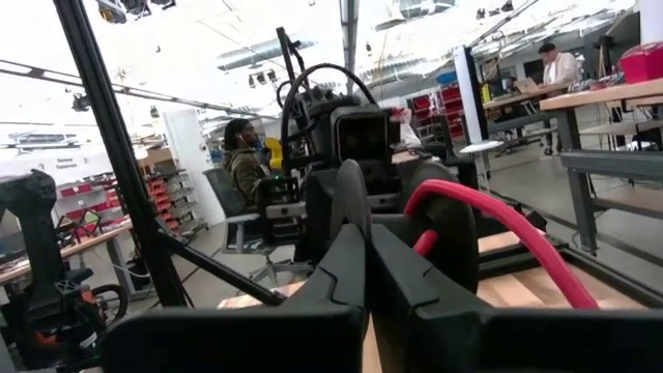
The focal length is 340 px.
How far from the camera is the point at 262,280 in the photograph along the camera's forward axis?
9.059 feet

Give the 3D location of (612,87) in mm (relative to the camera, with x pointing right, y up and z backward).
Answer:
(1148, 388, -1340)

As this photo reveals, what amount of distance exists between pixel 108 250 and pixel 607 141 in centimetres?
404.6

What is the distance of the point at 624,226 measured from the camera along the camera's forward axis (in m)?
2.267

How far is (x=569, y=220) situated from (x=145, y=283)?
13.021 feet

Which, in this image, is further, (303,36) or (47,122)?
(303,36)

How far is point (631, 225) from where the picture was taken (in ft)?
7.408

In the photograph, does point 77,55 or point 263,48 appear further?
point 263,48

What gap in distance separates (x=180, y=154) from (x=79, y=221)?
2145 millimetres

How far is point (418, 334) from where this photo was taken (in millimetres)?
59

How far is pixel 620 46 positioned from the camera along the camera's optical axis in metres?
3.149

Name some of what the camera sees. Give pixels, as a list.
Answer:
- red cord (518, 233)

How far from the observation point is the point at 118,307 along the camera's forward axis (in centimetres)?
284.3

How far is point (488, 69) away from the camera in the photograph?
5159 millimetres

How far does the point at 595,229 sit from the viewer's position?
5.898 ft

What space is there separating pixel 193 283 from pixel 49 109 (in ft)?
8.111

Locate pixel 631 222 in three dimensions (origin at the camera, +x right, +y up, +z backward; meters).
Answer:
(2.091, -0.270, -2.290)

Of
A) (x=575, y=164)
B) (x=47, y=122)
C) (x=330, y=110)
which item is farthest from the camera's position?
(x=47, y=122)
